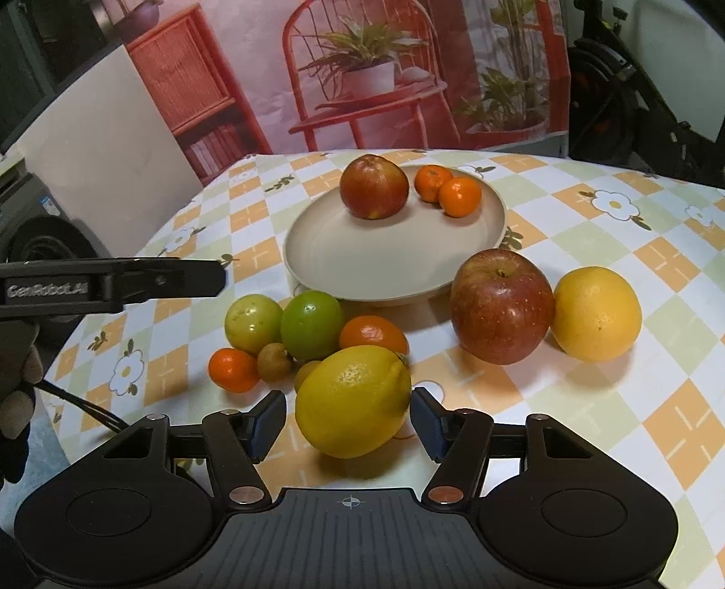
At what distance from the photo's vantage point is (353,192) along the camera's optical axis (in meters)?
0.304

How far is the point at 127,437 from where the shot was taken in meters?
0.070

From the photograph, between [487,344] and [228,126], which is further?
[228,126]

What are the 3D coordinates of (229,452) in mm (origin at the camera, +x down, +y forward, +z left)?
(32, 72, 28)

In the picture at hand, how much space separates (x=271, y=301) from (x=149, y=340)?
18.2 centimetres

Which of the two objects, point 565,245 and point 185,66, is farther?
point 185,66

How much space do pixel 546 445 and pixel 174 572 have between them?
0.090 m

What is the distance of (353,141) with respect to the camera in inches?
33.74

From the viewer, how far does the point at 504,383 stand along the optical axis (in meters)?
0.189

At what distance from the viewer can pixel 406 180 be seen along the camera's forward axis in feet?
0.973

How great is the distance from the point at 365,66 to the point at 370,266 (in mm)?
740

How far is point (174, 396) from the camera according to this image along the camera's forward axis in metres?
0.263

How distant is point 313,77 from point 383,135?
10.44 inches

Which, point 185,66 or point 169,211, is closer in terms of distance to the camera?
point 185,66

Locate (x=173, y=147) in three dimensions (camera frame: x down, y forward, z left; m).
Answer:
(-0.605, 0.980, 0.620)

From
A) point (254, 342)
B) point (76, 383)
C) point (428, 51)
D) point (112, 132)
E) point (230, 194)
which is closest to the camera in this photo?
point (254, 342)

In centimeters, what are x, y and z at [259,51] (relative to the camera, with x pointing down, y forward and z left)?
(-64.6, 61.4, 21.3)

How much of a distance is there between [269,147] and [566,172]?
0.737 meters

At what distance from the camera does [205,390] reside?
0.258 meters

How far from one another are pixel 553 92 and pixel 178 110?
1163 millimetres

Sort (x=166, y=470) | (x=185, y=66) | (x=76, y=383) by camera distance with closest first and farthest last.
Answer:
(x=166, y=470) < (x=76, y=383) < (x=185, y=66)

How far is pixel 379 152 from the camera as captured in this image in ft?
1.513

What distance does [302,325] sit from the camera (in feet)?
0.715
